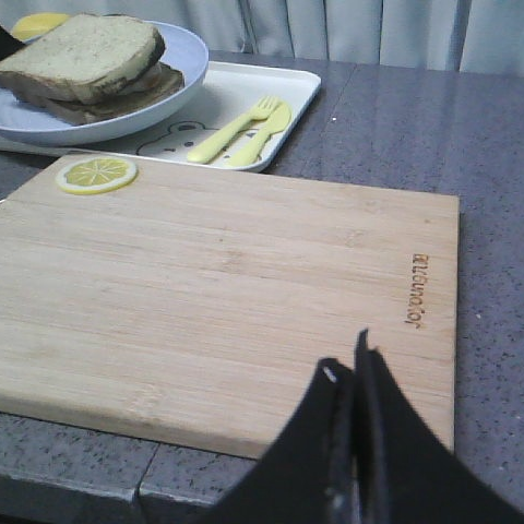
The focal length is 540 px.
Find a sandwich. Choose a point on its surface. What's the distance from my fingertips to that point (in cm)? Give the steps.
Where the fingertips would meet: at (355, 396), depth ≈ 11.7 cm
Sandwich: at (94, 70), depth ≈ 47.2 cm
Ahead = object depth − fingertip depth = 47.2 − 11.7 = 35.5 cm
Right of the fingertips ≈ -21.8 cm
Down from the fingertips ≈ -18.8 cm
Distance = √(ahead² + right² + down²) = √(35.5² + (-21.8)² + (-18.8)²) = 45.7 cm
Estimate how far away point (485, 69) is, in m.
0.727
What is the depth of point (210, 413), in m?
0.252
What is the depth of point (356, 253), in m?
0.356
